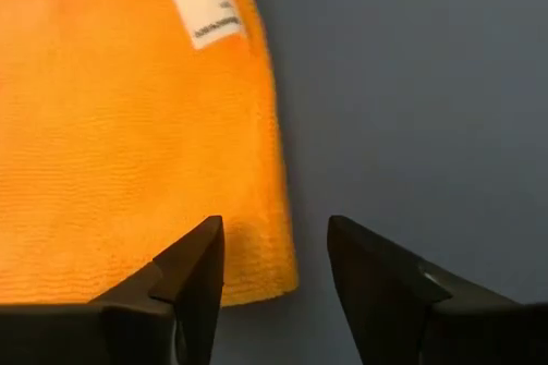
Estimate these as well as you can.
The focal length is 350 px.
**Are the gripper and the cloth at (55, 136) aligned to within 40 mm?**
No.

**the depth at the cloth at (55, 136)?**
About 146 mm.

